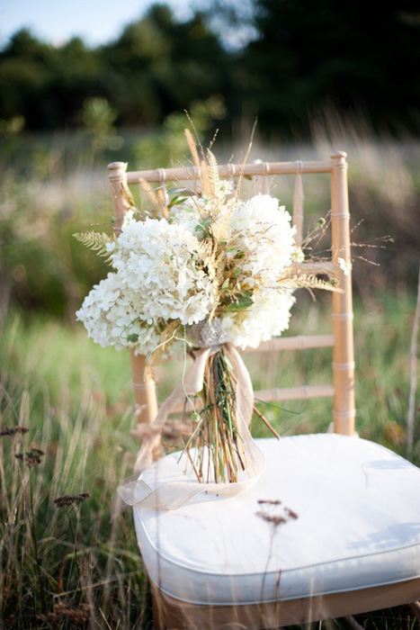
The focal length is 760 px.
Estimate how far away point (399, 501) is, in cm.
103.2
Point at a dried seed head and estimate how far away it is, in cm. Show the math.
Position in the image: (275, 513)
Edge pixels: (258, 503), (296, 518)
Apparent size = sqrt((296 - 258)^2 + (518 - 503)^2) = 41 px
True size: about 5.4 cm
Distance from the camera = focal length * true size / apparent size = 760 * 5.4 / 41 = 100.1 cm
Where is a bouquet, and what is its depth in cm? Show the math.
Position in the image: (201, 301)
Edge pixels: (187, 130), (214, 481)
Apparent size = sqrt((214 - 187)^2 + (481 - 130)^2) = 352 px
True size: about 48.6 cm
Distance from the camera = focal length * true size / apparent size = 760 * 48.6 / 352 = 104.9 cm
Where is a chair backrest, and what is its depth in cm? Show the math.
Position in the image: (332, 265)
Edge pixels: (218, 167), (348, 432)
Apparent size = sqrt((348 - 218)^2 + (432 - 167)^2) = 295 px
True size: about 49.2 cm
Distance from the camera = focal length * true size / apparent size = 760 * 49.2 / 295 = 126.8 cm
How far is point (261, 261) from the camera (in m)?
1.022
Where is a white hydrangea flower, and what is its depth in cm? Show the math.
Position in the image: (163, 270)
Edge pixels: (125, 220), (201, 319)
Apparent size = sqrt((201 - 125)^2 + (319 - 220)^2) = 125 px
True size: about 16.4 cm
Distance from the camera = focal length * true size / apparent size = 760 * 16.4 / 125 = 99.7 cm
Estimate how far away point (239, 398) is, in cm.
112.8
